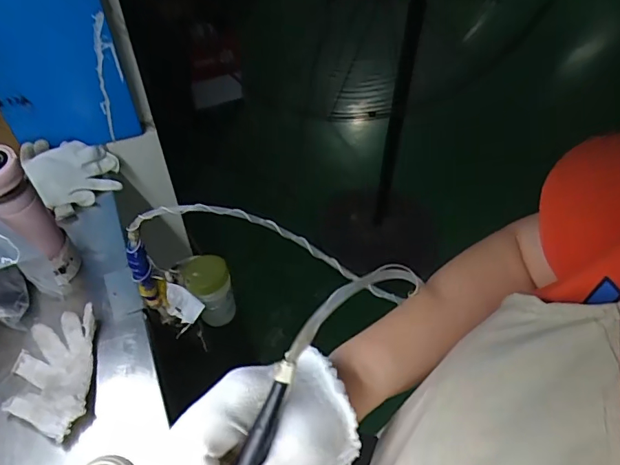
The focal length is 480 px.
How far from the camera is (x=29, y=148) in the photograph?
2.802 feet

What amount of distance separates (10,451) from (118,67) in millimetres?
619

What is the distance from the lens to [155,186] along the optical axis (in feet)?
3.477

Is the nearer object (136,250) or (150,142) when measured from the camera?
(136,250)

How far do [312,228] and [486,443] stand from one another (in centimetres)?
160.2

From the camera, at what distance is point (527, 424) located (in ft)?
0.660

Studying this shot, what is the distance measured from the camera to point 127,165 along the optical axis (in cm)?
99.2

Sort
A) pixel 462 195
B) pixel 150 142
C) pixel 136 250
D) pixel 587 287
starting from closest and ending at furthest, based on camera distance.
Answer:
pixel 587 287 < pixel 136 250 < pixel 150 142 < pixel 462 195

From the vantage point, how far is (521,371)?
0.713ft

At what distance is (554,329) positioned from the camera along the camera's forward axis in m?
0.214

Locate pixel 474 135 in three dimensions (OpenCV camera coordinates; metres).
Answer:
(0.515, -0.303, 1.520)

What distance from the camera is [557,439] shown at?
187mm

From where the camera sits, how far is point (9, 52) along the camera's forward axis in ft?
2.754

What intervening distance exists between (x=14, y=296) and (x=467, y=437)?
67.3 centimetres

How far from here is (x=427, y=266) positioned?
1992 mm

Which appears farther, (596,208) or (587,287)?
(596,208)

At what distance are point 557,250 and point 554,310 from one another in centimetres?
10.1

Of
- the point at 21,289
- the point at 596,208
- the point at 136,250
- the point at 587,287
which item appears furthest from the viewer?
the point at 21,289

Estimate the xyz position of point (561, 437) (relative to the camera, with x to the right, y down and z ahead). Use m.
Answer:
(0.096, 0.079, 0.187)

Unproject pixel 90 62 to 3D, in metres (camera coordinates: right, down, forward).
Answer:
(-0.380, -0.293, 0.820)

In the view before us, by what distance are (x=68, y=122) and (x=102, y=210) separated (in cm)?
23.4

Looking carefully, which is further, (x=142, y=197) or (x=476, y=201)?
(x=476, y=201)

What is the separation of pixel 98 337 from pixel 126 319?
1.94 inches
